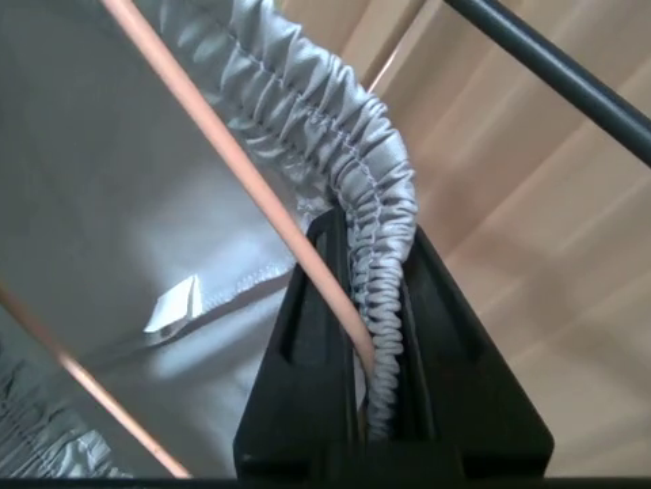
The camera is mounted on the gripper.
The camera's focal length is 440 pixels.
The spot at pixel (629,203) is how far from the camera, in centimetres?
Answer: Depth: 55.6 cm.
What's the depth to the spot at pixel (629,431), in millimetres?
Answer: I'd say 658 mm.
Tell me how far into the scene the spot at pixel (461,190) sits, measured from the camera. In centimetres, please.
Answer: Maybe 66.0 cm.
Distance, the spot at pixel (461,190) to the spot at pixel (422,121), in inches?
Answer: approx 4.6 in
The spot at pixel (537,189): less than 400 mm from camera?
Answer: No
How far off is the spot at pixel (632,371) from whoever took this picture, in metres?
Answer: It's about 0.635 m away.
